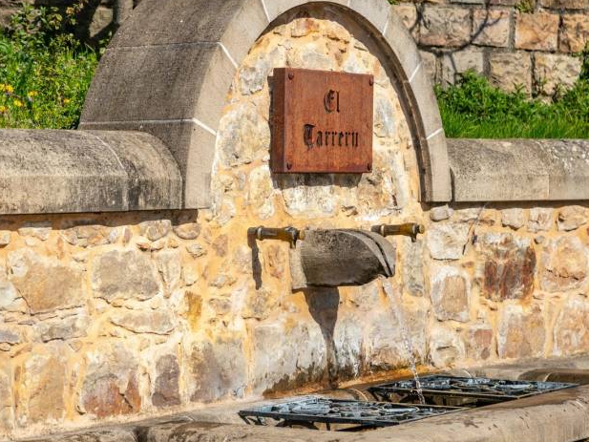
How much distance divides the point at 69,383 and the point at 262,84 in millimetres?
2135

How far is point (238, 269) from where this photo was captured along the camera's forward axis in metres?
11.0

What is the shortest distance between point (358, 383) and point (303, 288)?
2.35 feet

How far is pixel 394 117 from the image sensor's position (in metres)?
12.6

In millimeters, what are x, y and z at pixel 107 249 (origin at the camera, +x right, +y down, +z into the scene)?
(-690, 106, 9939)

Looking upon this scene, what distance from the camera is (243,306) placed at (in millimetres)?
11040

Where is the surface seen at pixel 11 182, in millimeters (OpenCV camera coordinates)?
(-950, -128, 9068)

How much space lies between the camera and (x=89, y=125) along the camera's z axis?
11.0 meters

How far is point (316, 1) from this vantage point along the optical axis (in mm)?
11609

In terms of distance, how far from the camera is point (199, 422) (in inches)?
379

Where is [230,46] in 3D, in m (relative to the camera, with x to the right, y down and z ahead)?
(-0.25, -0.70, 10.75)

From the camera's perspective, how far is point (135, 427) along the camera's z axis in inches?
382

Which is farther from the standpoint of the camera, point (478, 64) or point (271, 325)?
point (478, 64)

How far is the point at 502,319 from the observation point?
532 inches

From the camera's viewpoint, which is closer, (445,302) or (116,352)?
(116,352)

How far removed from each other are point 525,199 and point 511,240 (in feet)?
0.74

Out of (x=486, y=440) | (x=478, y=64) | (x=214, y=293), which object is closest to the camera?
(x=486, y=440)

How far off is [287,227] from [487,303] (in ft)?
8.17

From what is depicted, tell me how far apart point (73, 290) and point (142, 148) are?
0.82 meters

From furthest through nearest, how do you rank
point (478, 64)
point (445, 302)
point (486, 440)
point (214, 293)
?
point (478, 64) > point (445, 302) > point (214, 293) > point (486, 440)

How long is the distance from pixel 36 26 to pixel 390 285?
4.37 m

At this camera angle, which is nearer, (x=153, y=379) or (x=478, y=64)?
(x=153, y=379)

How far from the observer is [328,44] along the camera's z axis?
473 inches
